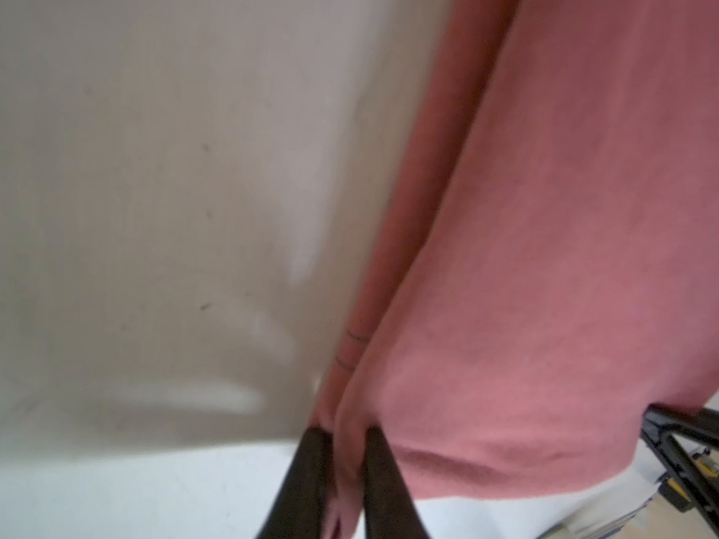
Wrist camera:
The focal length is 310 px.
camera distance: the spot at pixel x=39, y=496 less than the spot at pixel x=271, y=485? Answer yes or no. yes
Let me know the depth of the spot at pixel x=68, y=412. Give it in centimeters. 6.3
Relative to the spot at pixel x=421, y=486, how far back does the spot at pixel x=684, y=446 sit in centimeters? 8.3
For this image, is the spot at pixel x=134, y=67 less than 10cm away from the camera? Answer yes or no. yes
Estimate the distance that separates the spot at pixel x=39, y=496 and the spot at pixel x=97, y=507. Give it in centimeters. 1.4
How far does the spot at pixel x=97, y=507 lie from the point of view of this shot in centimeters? 7.8
